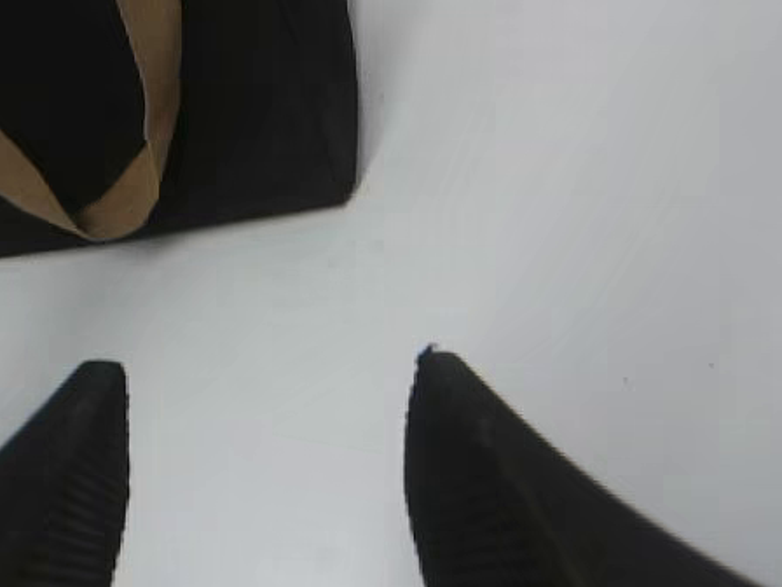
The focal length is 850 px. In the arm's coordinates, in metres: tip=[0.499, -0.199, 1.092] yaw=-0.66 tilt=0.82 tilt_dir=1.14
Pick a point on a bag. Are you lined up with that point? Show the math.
Bag: at (65, 18)
Spot straight below the gripper: (412, 534)
Error right in the picture ≈ -0.121 m
Error up in the picture ≈ 0.201 m
Picture right, in the arm's axes = (cos(yaw), sin(yaw)) = (cos(-0.66), sin(-0.66)) = (0.790, -0.613)
Picture up, in the arm's axes = (-sin(yaw), cos(yaw)) = (0.613, 0.790)
Move = error right * picture right + error up * picture up = -0.121 * (0.790, -0.613) + 0.201 * (0.613, 0.790) = (0.028, 0.233) m
Target = tip + move = (0.499, -0.199) + (0.028, 0.233) = (0.527, 0.034) m
Length of the move = sqrt(0.028^2 + 0.233^2) = 0.235 m
Lined up (within 0.02 m)? 0.235 >= 0.02, so no
